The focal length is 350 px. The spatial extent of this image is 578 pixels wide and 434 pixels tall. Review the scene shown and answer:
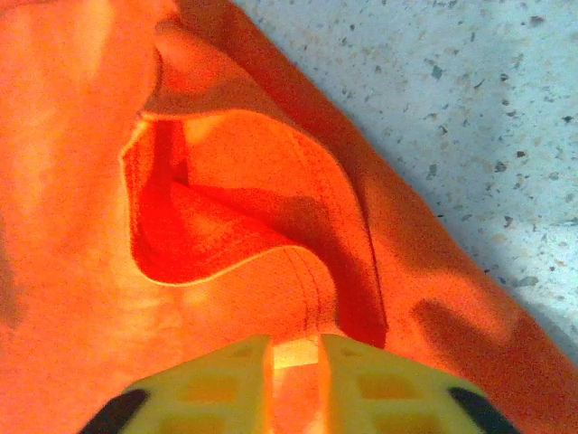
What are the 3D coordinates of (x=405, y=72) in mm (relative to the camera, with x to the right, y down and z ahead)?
(39, -49, 118)

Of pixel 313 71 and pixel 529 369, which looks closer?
pixel 529 369

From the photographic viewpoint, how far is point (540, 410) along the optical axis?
0.109 m

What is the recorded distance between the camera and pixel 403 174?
0.125 m

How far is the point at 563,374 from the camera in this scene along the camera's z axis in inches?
4.21

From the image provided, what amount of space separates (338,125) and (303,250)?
0.047 metres

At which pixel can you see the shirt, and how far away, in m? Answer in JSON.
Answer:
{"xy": [72, 181], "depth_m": 0.201}

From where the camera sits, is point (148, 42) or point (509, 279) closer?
point (509, 279)

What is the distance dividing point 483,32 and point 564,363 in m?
0.104

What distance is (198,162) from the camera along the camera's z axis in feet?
0.456

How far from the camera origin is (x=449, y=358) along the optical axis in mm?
116

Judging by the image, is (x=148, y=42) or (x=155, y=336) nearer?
(x=148, y=42)

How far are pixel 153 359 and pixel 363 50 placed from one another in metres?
0.192

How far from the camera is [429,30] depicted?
112 millimetres

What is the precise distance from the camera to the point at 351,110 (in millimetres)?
128

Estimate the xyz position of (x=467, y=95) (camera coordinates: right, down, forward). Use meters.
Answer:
(0.056, -0.040, 0.111)

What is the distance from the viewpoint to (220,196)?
5.46 inches
